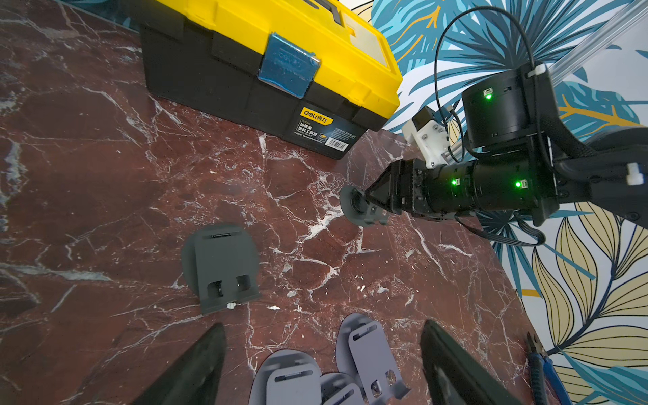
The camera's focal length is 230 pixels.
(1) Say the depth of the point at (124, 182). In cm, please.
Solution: ~25.7 cm
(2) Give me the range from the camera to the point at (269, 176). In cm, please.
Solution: ~36.3 cm
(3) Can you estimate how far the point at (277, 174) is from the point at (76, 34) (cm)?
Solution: ~32.3 cm
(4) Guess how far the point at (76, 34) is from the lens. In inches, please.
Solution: ~12.3 in
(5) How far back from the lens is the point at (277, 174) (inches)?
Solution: ~14.6 in
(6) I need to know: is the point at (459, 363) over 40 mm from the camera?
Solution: yes
